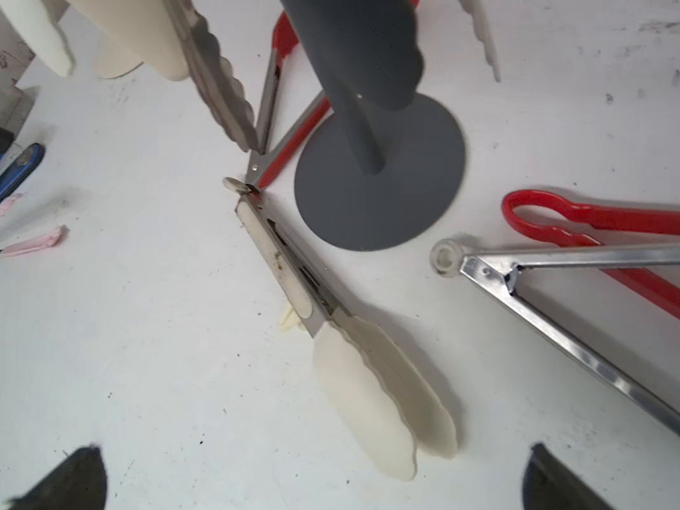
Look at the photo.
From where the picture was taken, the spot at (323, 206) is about 14 inches away.
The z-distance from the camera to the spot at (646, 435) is 9 inches.
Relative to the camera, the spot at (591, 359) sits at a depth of 10 inches.
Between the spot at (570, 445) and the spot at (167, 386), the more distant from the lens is the spot at (167, 386).
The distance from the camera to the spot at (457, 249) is 11 inches.
